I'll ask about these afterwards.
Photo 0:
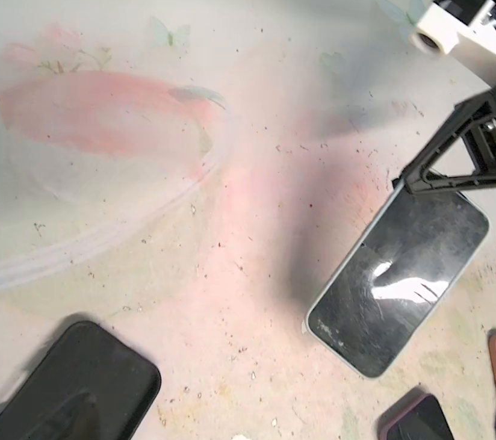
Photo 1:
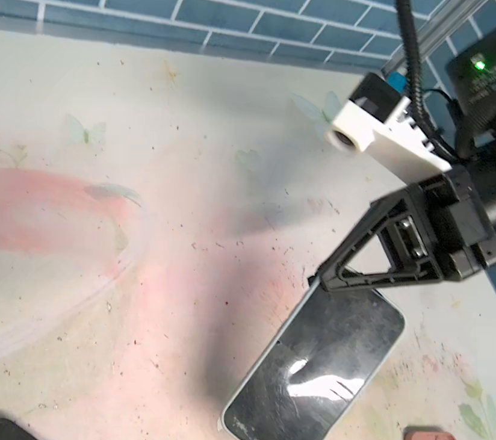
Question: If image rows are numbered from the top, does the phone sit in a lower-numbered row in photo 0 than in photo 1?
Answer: Yes

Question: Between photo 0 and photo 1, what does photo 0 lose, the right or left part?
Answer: Right

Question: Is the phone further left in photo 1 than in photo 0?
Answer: Yes

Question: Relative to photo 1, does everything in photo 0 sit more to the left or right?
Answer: Right

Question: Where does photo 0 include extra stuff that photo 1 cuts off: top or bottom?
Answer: Bottom

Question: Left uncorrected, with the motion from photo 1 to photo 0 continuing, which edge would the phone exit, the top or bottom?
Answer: Top

